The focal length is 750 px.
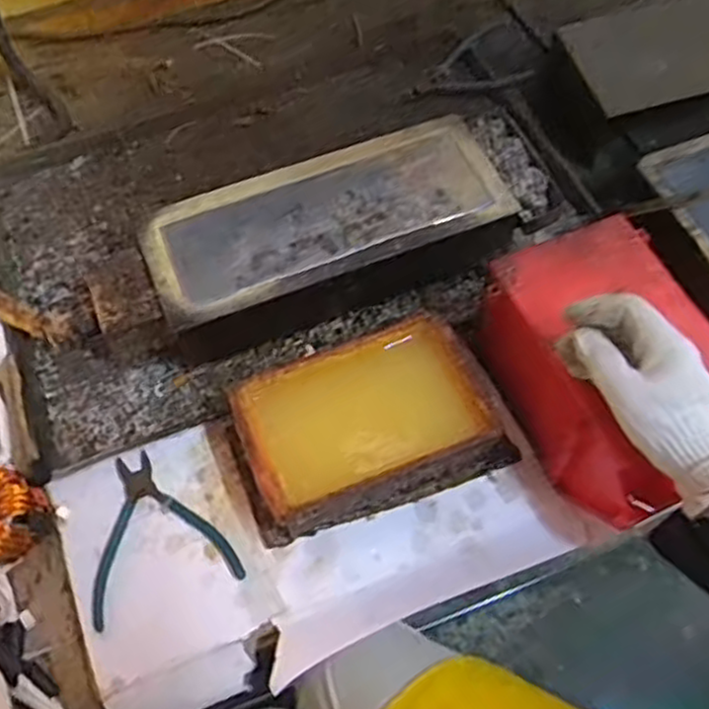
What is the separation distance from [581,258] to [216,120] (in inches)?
18.82

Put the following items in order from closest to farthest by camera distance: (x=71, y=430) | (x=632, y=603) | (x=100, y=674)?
1. (x=100, y=674)
2. (x=71, y=430)
3. (x=632, y=603)

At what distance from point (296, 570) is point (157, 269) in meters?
0.293

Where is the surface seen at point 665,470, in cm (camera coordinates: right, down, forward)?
(21.2, 7.9, 51.2)

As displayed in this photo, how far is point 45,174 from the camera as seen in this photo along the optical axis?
2.807ft

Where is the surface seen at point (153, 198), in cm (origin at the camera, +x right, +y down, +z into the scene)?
(-22.5, -17.4, 84.3)

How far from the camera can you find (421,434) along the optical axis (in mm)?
622

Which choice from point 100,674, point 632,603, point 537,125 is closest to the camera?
point 100,674

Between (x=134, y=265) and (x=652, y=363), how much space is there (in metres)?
0.459

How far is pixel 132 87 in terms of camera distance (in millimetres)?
960

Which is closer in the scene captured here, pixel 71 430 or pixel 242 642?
pixel 242 642

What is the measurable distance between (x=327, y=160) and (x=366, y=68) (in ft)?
0.771

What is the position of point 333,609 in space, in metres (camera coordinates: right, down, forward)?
(-0.017, 0.203, 0.599)

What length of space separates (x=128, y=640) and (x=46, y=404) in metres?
0.236

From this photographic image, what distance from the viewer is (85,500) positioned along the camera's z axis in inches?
25.97

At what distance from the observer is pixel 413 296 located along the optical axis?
2.471 feet

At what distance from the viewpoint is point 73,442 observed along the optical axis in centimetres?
68.6

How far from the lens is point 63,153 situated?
86.8cm

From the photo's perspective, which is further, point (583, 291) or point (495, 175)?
point (495, 175)

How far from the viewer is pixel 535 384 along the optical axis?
0.638 m

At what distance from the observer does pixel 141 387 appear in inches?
28.11

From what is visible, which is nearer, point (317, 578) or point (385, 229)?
point (317, 578)

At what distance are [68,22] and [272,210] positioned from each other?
52.6 centimetres
